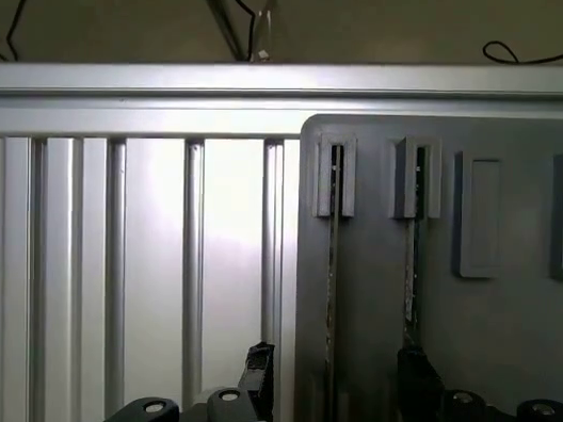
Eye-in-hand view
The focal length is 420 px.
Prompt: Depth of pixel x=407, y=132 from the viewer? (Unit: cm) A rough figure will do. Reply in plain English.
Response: The camera sees pixel x=407, y=132 at a depth of 20 centimeters.

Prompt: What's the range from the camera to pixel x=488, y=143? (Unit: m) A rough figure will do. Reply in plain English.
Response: The camera sees pixel x=488, y=143 at a depth of 0.19 meters.

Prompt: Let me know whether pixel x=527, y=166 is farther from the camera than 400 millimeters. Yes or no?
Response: no

